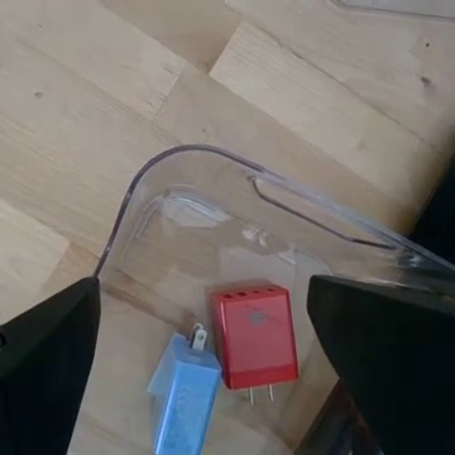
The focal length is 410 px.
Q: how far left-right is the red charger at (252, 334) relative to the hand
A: Right by 3.9 centimeters
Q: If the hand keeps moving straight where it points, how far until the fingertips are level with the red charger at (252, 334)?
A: ~11.9 centimeters
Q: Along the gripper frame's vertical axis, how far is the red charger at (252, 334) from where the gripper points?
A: Down by 9.6 centimeters
